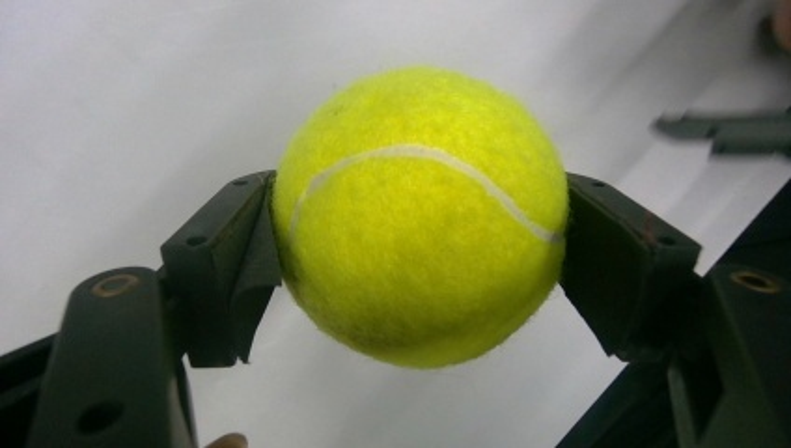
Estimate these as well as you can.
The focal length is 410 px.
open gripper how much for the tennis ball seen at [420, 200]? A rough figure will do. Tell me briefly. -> The span of the tennis ball seen at [420, 200] from edge to edge is 7 cm.
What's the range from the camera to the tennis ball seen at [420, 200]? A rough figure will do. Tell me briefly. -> In this image, the depth of the tennis ball seen at [420, 200] is roughly 8 cm.
